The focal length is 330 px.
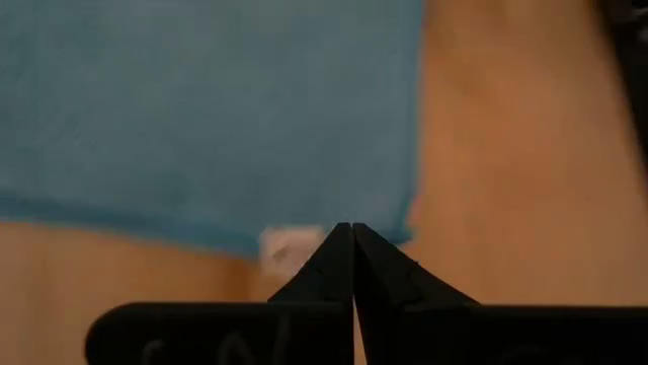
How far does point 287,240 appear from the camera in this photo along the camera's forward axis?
12.6 cm

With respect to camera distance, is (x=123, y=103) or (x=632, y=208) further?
(x=632, y=208)

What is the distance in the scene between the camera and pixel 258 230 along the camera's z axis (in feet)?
0.409

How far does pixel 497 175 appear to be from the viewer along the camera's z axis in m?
0.149

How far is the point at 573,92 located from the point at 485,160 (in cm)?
6.8

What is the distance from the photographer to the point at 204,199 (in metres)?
0.123

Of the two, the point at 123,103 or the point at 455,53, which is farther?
the point at 455,53

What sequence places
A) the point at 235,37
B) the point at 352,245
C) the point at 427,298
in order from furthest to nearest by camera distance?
the point at 235,37, the point at 352,245, the point at 427,298

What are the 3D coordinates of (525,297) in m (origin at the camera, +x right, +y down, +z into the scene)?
(0.087, 0.049, 0.142)

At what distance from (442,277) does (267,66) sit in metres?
0.114

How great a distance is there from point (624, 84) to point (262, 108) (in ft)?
0.620

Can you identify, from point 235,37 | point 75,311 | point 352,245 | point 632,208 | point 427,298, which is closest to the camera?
point 427,298

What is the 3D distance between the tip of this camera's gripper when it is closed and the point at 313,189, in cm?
3.2

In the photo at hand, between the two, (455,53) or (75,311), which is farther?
(455,53)

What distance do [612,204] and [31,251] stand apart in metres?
0.246

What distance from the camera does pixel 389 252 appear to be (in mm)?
82

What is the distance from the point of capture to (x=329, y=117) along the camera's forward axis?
13.8 centimetres

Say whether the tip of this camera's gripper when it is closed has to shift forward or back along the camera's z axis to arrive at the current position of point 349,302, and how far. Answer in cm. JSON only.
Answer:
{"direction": "back", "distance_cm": 5.1}

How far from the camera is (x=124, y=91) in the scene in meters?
0.123

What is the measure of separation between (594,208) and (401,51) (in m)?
0.121

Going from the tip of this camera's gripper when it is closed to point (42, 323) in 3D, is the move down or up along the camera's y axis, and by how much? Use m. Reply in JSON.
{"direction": "down", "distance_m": 0.026}

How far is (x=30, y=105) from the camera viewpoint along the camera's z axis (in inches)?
4.59

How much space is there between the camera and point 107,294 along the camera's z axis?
0.111 m

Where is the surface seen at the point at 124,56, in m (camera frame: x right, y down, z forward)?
(-0.078, -0.050, 0.125)

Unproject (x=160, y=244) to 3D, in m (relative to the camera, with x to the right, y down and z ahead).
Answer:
(-0.060, 0.021, 0.117)

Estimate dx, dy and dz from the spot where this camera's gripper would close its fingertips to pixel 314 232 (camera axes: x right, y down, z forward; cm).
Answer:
(-1.5, -0.1, 1.9)

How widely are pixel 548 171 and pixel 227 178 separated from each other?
5.79 inches
